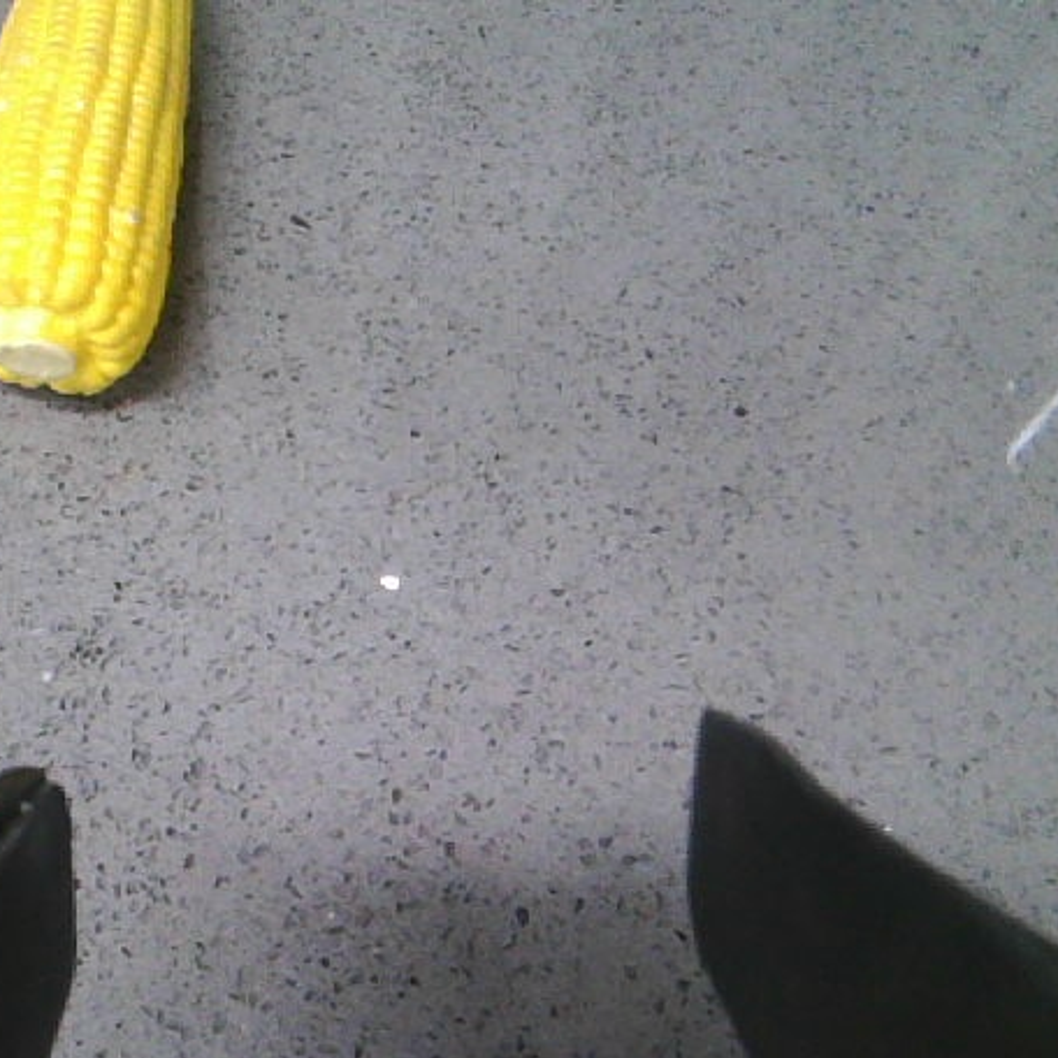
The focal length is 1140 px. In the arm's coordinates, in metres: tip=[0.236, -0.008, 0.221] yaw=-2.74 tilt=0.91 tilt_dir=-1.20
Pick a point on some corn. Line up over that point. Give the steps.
Corn: at (52, 254)
Where the gripper would land: (372, 1021)
Gap right in the image ≈ -0.068 m
Gap up in the image ≈ 0.144 m
Image right, in the arm's axes = (cos(yaw), sin(yaw)) = (cos(-2.74), sin(-2.74)) = (-0.920, -0.391)
Image up, in the arm's axes = (-sin(yaw), cos(yaw)) = (0.391, -0.920)
Move = gap right × image right + gap up × image up = -0.068 × (-0.920, -0.391) + 0.144 × (0.391, -0.920) = (0.119, -0.106) m
Goal = tip + move = (0.236, -0.008) + (0.119, -0.106) = (0.355, -0.114) m
Length of the move = √(0.119² + (-0.106)²) = 0.159 m
Lined up before moving (within 0.02 m)? 0.159 ≥ 0.02, so no
